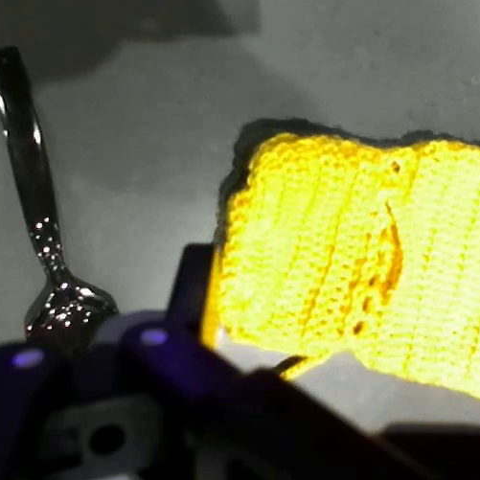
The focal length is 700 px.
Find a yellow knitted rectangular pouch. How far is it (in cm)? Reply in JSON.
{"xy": [409, 259], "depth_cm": 45.1}
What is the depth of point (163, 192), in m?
0.450
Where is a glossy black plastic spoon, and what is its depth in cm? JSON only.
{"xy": [77, 305], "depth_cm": 43.9}
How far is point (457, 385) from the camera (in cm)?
47.2
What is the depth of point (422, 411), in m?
0.491
